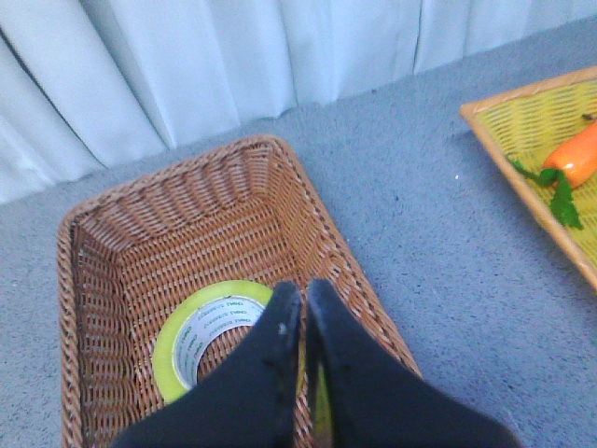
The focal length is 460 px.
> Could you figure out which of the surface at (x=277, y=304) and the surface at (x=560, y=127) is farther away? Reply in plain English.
Of the surface at (x=277, y=304) and the surface at (x=560, y=127), the more remote from the camera is the surface at (x=560, y=127).
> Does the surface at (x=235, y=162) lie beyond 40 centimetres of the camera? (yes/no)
yes
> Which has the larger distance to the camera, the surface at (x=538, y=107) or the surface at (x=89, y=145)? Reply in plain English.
Depth comparison of the surface at (x=538, y=107) and the surface at (x=89, y=145): the farther is the surface at (x=89, y=145).
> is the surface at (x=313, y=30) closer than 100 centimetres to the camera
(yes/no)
yes
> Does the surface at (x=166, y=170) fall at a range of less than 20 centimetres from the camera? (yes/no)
no
